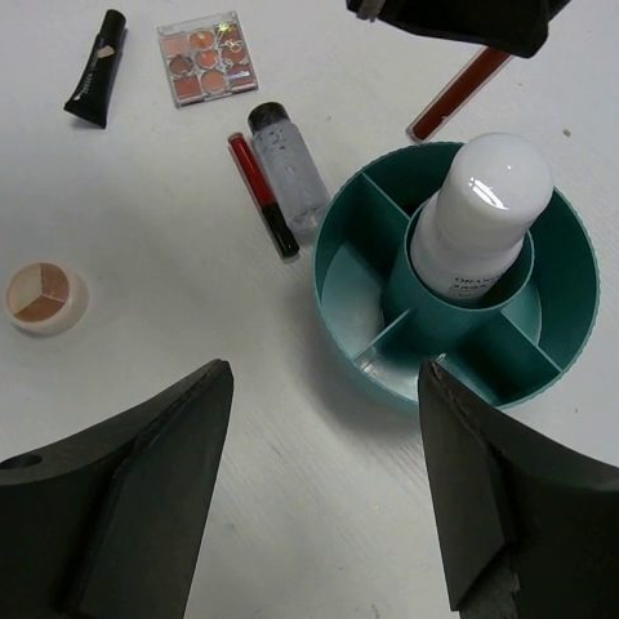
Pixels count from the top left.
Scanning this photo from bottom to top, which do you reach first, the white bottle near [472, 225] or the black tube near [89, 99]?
The white bottle.

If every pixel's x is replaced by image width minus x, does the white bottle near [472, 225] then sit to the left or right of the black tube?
Left.

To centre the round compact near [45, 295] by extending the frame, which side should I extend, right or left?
Left.

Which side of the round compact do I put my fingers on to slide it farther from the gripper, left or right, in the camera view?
Right.

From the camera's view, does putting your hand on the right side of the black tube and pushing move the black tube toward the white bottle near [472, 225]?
No.

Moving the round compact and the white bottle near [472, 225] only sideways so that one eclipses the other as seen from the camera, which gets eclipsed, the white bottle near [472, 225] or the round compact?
The round compact.

